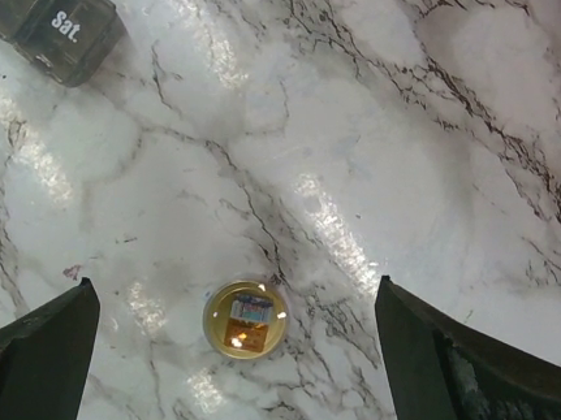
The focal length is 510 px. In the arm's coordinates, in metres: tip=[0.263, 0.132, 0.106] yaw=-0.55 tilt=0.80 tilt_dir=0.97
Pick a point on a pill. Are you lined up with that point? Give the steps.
Pill: at (244, 317)
Going straight down, the gripper lands at: (232, 258)
Gap right in the image ~ 0.004 m
Gap up in the image ~ -0.026 m
Image right, in the arm's axes = (cos(yaw), sin(yaw)) = (cos(-0.55), sin(-0.55)) = (0.853, -0.523)
Image up, in the arm's axes = (-sin(yaw), cos(yaw)) = (0.523, 0.853)
Move = gap right * image right + gap up * image up = 0.004 * (0.853, -0.523) + (-0.026) * (0.523, 0.853) = (-0.010, -0.024) m
New position = tip + move = (0.263, 0.132) + (-0.010, -0.024) = (0.253, 0.108) m
Length of the move = sqrt((-0.010)**2 + (-0.024)**2) = 0.026 m
Lined up (within 0.02 m)? 0.026 >= 0.02, so no
